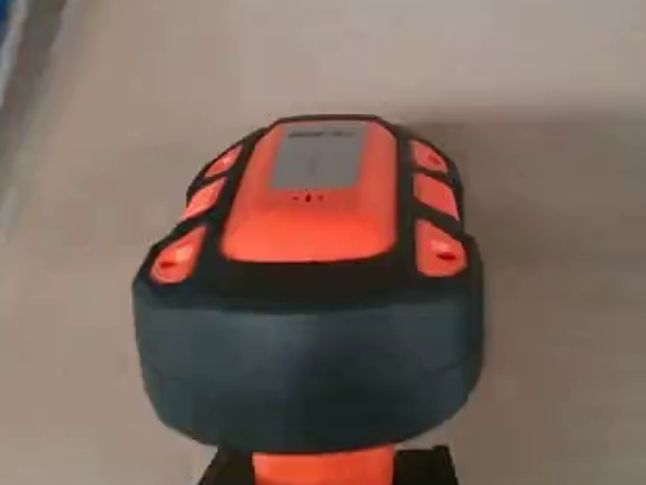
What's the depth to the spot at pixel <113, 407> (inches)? 13.8 inches
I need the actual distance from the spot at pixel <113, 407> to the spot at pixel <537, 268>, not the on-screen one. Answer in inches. 9.7 inches
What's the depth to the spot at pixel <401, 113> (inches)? 10.4 inches
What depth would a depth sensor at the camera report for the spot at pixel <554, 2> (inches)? 9.3 inches
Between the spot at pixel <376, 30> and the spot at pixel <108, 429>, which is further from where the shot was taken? the spot at pixel <108, 429>
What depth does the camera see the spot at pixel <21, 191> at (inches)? 12.4 inches
